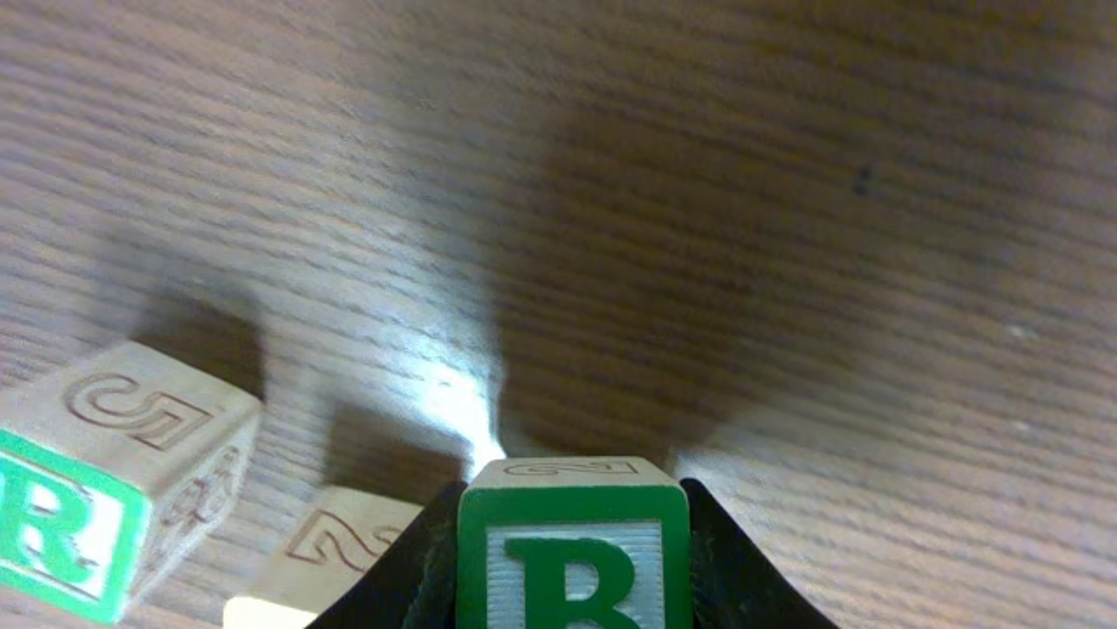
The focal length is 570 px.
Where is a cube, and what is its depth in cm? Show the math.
Pixel: (571, 523)
Endpoints: (459, 543), (688, 543)
Apparent span = 688 - 459 = 229 px
True span ≈ 3.0 cm
Depth = focal length × true span / apparent span = 570 × 3.0 / 229 = 7.5 cm
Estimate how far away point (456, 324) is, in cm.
10.2
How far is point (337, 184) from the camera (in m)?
0.096
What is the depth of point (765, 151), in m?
0.089
